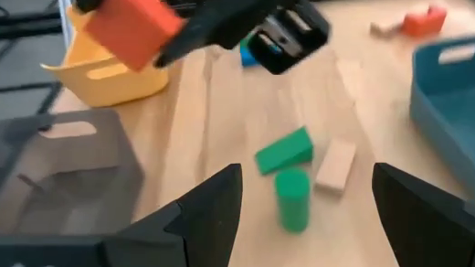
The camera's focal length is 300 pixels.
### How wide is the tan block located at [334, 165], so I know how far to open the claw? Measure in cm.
2.8 cm.

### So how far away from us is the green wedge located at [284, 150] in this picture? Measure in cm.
31.5 cm.

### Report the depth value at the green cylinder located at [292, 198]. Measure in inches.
9.0 in.

